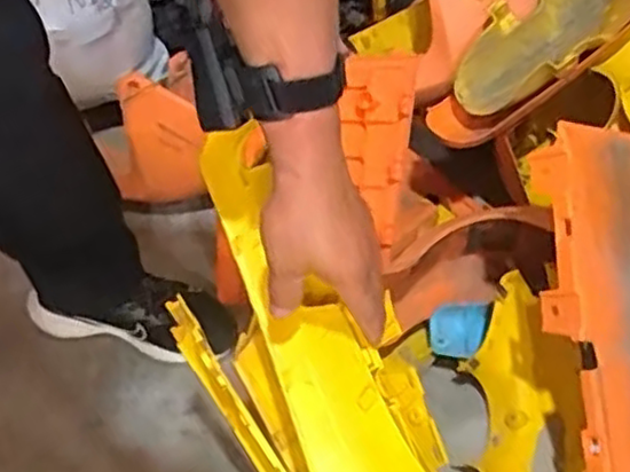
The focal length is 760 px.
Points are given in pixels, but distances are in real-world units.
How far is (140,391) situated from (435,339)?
0.363 meters

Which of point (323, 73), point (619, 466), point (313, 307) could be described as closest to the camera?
point (323, 73)

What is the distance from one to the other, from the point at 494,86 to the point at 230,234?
0.476 m

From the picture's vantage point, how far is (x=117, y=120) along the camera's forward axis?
1.140 m

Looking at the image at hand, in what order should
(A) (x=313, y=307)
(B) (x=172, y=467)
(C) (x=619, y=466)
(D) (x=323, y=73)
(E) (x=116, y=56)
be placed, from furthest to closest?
(E) (x=116, y=56)
(B) (x=172, y=467)
(C) (x=619, y=466)
(A) (x=313, y=307)
(D) (x=323, y=73)

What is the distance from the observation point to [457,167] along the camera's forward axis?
1.213 metres

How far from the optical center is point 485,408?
3.093 ft

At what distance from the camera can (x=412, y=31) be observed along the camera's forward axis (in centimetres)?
110.6

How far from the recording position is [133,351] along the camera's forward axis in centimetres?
98.6

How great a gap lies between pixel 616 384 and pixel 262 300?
36.0cm

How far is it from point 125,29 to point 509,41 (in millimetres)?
553

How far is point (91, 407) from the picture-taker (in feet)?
3.126

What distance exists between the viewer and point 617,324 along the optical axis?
2.421 feet

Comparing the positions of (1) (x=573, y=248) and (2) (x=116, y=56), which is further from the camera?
(2) (x=116, y=56)

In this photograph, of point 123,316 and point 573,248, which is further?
point 123,316

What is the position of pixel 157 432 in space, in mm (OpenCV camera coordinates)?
(-181, 231, 925)

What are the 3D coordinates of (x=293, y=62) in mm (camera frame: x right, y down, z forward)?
(-11, -105, 473)

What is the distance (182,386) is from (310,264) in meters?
0.474

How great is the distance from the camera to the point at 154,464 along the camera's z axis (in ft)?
2.952

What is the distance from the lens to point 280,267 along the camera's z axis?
53.7cm

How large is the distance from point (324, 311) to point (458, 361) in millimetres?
353

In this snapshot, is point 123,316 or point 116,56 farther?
point 116,56

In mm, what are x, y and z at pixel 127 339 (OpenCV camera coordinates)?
(-223, 127, 967)
